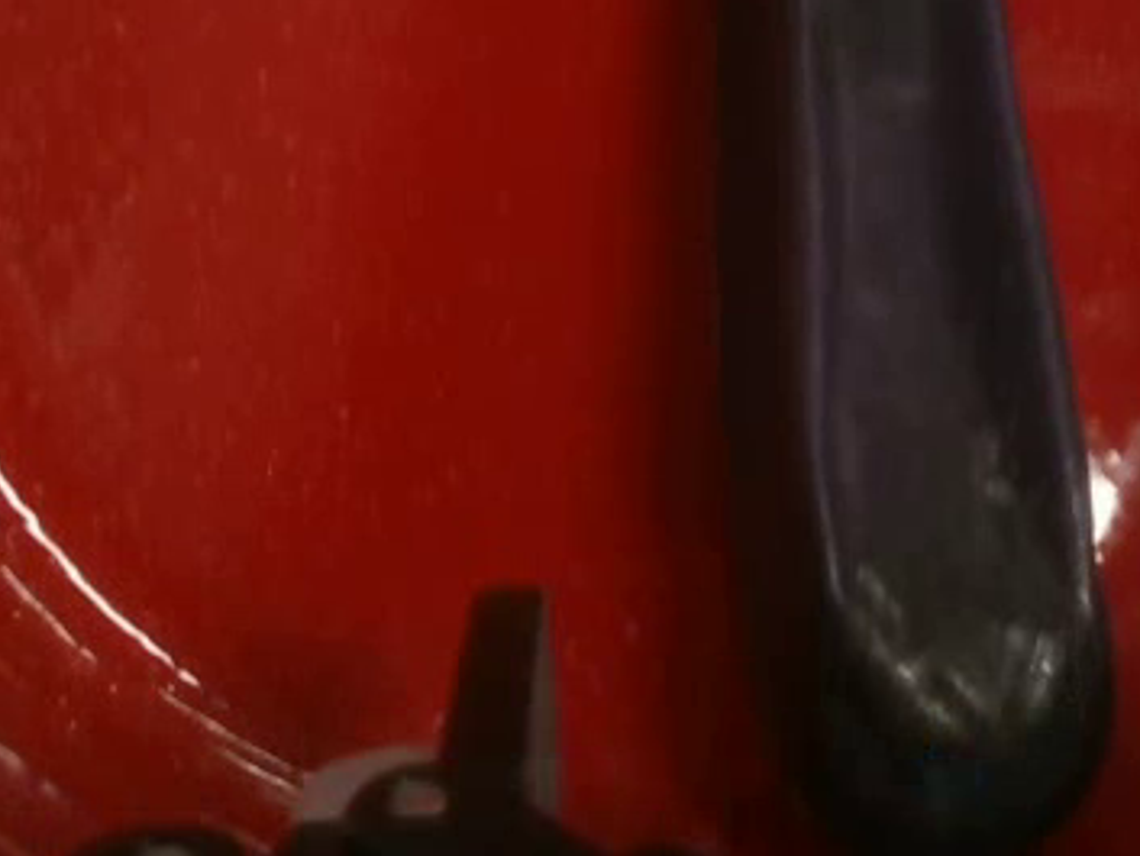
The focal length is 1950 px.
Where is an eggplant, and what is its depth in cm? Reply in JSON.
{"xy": [902, 327], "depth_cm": 22.3}
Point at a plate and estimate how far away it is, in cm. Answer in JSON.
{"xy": [230, 169], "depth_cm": 25.4}
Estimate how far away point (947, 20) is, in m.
0.235
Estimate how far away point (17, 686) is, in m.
0.224
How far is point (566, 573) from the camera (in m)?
0.246
